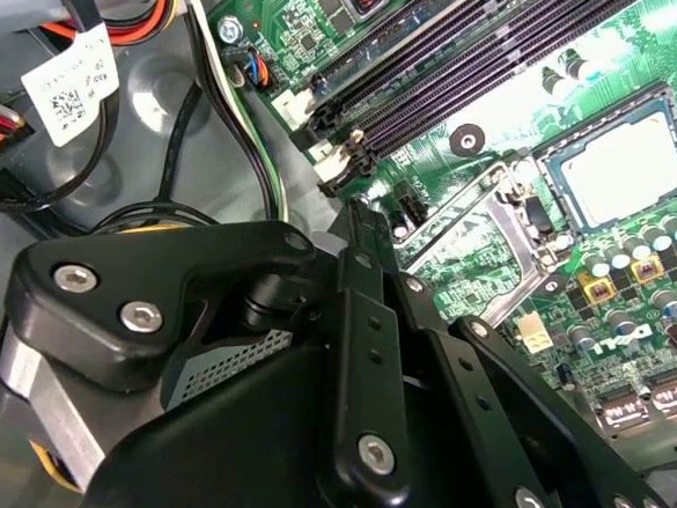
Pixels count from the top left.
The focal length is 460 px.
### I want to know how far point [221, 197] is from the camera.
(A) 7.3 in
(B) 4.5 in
A

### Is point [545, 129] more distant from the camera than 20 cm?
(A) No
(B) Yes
A

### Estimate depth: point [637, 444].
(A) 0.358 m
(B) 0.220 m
B

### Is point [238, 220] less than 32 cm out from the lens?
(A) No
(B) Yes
B

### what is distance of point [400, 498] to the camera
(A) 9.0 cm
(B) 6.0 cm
B

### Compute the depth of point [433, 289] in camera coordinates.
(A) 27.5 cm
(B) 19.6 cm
B

